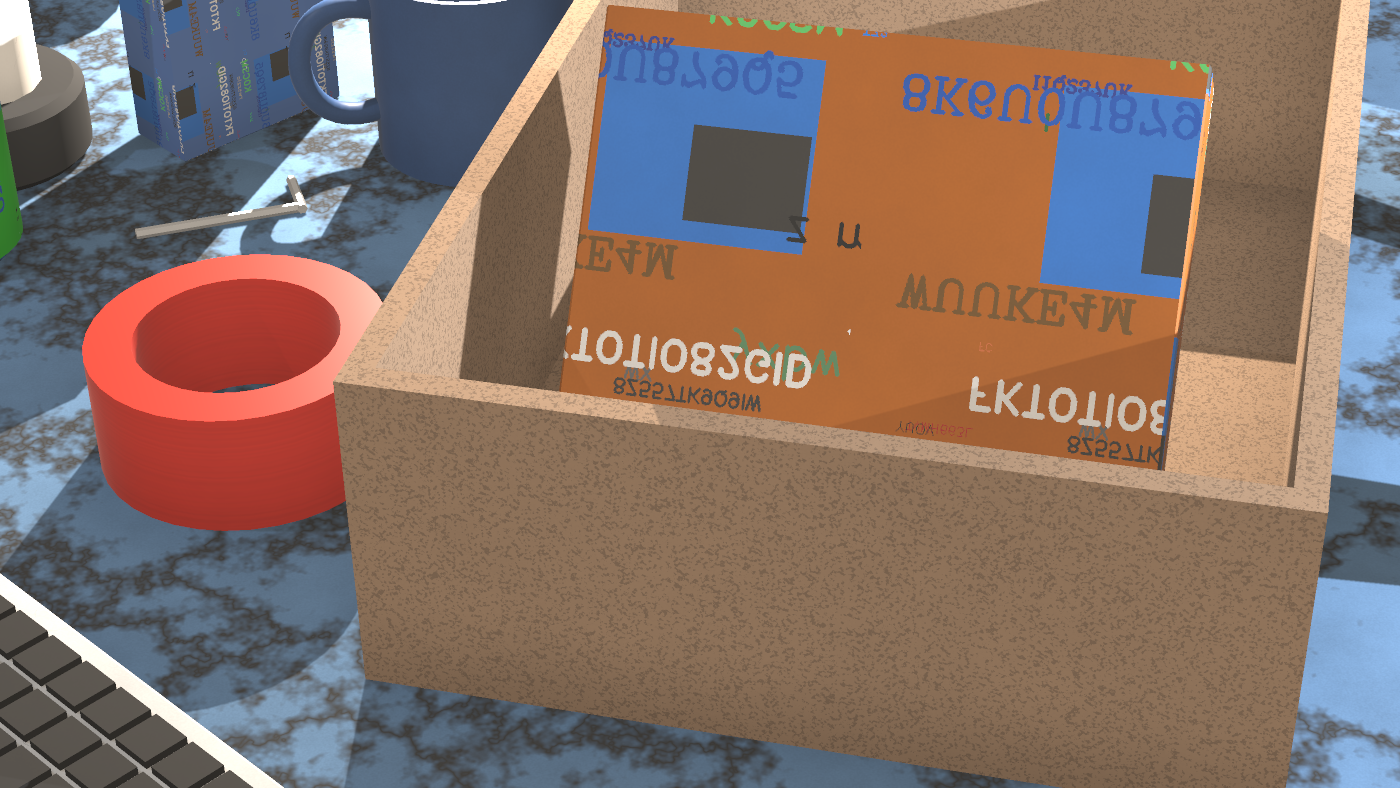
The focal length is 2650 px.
Q1. Give me the range from the camera to the mug at (431, 73). Give it in meters. Answer in a sentence.
A1. The estimated depth of the mug at (431, 73) from the camera is 1.120 m.

Q2. How far back from the lens is the box at (889, 233) (meters)? Answer in a sentence.
A2. Judging by eye, the box at (889, 233) is 0.875 m from the camera.

Q3. Work out how far the hex key at (230, 217) is from the camera's viewpoint. Give it in meters. Answer in a sentence.
A3. The camera is separated from the hex key at (230, 217) by 1.124 m.

Q4. Quick one: depth of the spot at pixel (1089, 478) (meters)? Answer in a sentence.
A4. The range from the camera to the spot at pixel (1089, 478) is 0.768 m.

